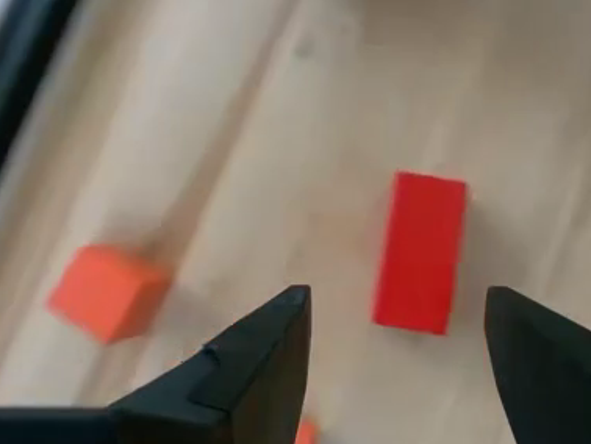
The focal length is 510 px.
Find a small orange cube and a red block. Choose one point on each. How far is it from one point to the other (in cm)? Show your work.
Small orange cube: at (113, 288), depth ≈ 20.3 cm
Red block: at (415, 290), depth ≈ 19.6 cm
Difference across the image ≈ 12.1 cm
Depth difference = 20.3 - 19.6 = 0.7 cm
Total distance = √(difference across the image² + depth difference²) = √(12.1² + 0.7²) = 12.1 cm
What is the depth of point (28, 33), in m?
0.226
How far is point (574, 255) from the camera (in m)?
0.225
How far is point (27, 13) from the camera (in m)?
0.226
